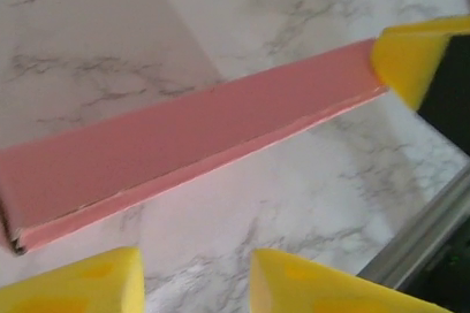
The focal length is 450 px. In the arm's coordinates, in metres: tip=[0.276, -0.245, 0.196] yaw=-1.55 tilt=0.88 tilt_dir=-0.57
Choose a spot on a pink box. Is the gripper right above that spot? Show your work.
Pink box: at (35, 191)
Where the gripper would land: (11, 233)
Offset right in the image ≈ -0.021 m (measured parallel to the ground, though from here the point appears right of the landing spot)
Offset up in the image ≈ 0.017 m
Image right, in the arm's axes = (cos(yaw), sin(yaw)) = (cos(-1.55), sin(-1.55)) = (0.021, -1.000)
Image up, in the arm's axes = (-sin(yaw), cos(yaw)) = (1.000, 0.021)
Move = offset right × image right + offset up × image up = -0.021 × (0.021, -1.000) + 0.017 × (1.000, 0.021) = (0.017, 0.021) m
Target = tip + move = (0.276, -0.245) + (0.017, 0.021) = (0.293, -0.224) m
Length of the move = √(0.017² + 0.021²) = 0.027 m
Lined up (within 0.02 m)? 0.027 ≥ 0.02, so no
